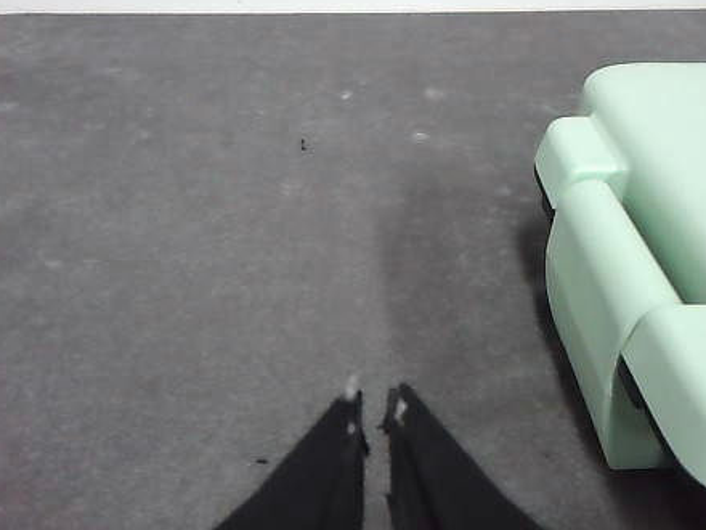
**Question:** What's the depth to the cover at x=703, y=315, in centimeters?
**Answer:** 20 cm or so.

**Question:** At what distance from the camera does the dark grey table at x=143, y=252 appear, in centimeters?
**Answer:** It's about 36 cm away.

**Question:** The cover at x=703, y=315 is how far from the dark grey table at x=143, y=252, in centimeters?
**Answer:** Straight line: 26 cm.

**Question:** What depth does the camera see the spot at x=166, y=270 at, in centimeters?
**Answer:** Maybe 35 cm.

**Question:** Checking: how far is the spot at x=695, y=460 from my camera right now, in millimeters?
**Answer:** Around 175 mm.

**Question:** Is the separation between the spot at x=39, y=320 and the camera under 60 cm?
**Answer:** yes

